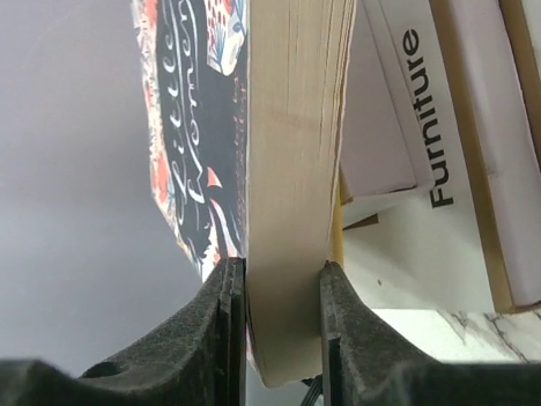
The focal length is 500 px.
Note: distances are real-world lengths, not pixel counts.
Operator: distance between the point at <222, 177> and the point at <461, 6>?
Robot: Approximately 11.2 cm
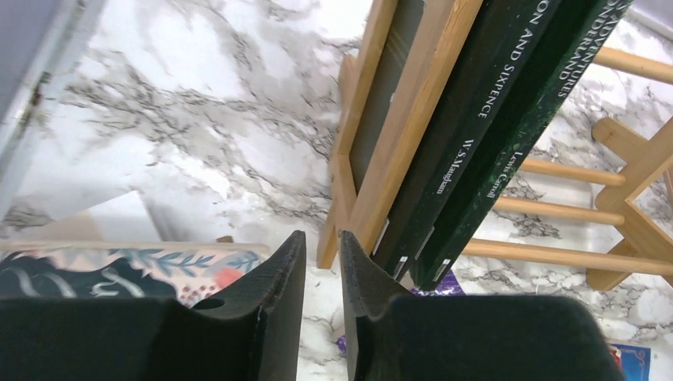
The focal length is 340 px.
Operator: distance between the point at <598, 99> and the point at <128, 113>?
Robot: Approximately 55.7 cm
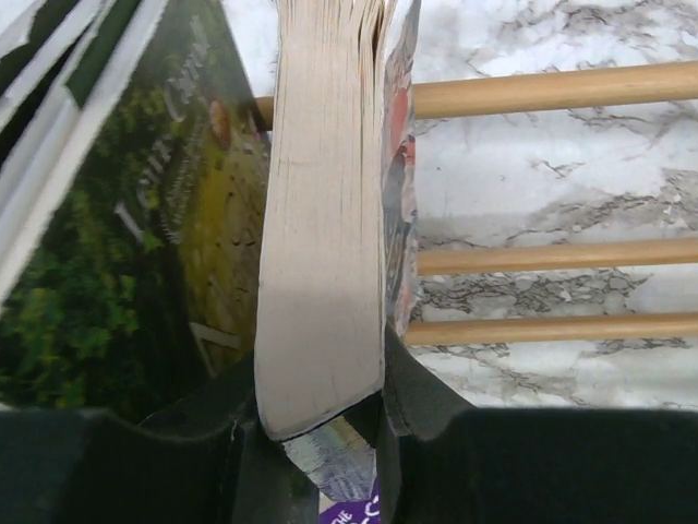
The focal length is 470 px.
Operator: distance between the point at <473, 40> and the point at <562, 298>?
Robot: Approximately 18.4 cm
